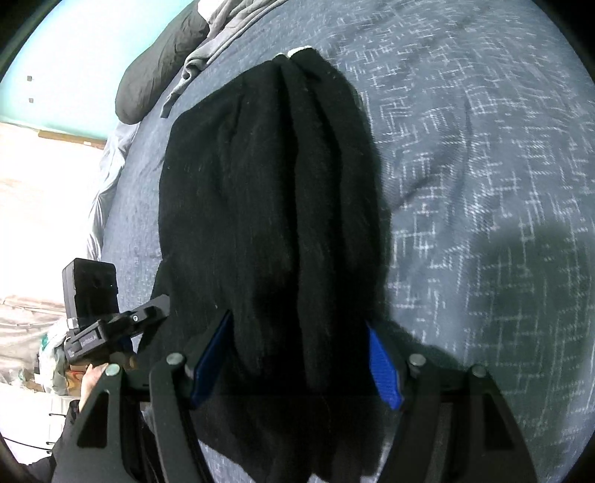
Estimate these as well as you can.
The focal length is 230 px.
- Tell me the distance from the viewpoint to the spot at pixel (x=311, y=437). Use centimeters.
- 9.6 centimeters
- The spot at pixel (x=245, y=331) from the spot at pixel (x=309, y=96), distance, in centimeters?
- 13.8 centimeters
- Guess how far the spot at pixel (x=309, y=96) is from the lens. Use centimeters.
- 11.5 centimeters
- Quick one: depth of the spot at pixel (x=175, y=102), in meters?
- 0.417 meters
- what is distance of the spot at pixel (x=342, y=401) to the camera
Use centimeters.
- 9.7 centimeters
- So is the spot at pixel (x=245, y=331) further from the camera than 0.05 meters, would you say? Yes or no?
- yes
